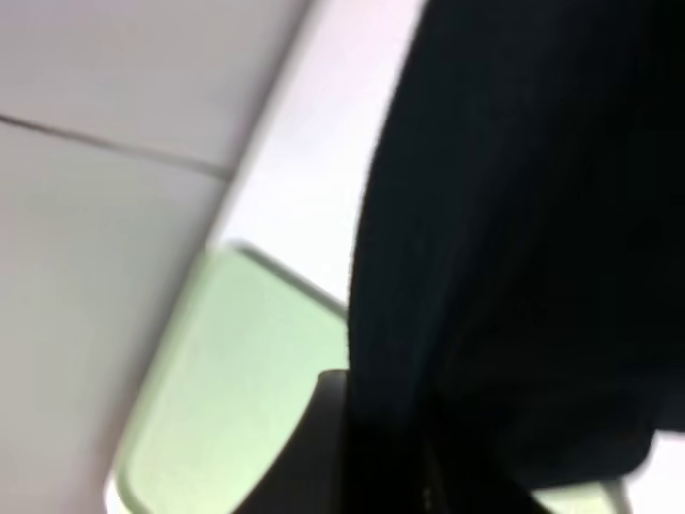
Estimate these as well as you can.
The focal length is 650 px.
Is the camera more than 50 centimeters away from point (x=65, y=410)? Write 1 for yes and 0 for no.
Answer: 1
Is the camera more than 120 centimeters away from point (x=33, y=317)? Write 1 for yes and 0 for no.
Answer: 0
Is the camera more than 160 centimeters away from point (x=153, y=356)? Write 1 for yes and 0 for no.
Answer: 0
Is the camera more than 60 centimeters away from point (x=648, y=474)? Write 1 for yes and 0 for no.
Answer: 0
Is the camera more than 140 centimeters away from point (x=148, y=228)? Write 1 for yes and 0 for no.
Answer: 0
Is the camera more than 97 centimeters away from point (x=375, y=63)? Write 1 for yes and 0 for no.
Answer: 0
